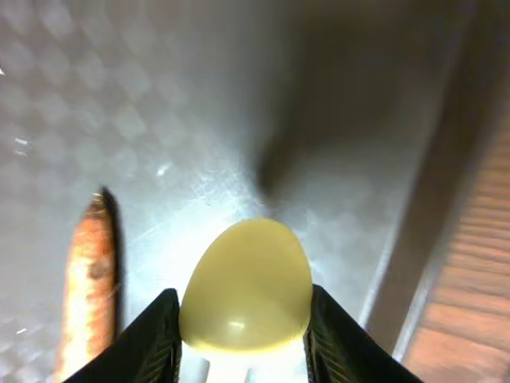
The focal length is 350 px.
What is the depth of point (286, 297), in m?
0.087
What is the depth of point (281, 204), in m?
0.144
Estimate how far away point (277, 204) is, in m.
0.145
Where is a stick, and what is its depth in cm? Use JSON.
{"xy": [90, 278], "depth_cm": 14.7}
